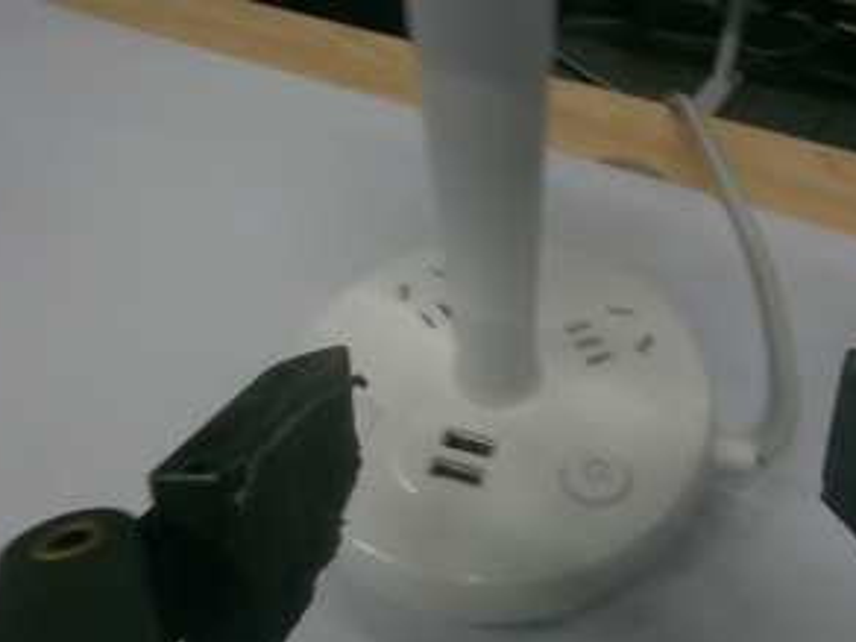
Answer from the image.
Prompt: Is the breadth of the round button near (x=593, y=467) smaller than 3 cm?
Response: Yes.

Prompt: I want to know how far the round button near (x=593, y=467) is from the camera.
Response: Depth: 15.5 cm.

